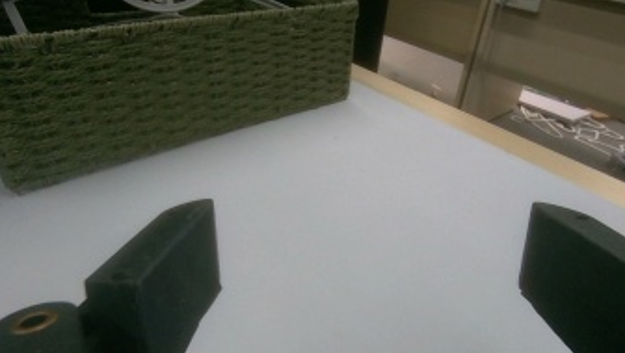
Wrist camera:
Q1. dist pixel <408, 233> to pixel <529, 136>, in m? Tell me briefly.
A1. Close to 1.952 metres.

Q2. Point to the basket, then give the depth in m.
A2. <170, 82>, 0.377 metres

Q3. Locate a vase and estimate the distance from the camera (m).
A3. I'd need a view that shows the vase, and this one doesn't.

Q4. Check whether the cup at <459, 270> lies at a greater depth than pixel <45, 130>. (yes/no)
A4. I can't tell, because I don't see any cup.

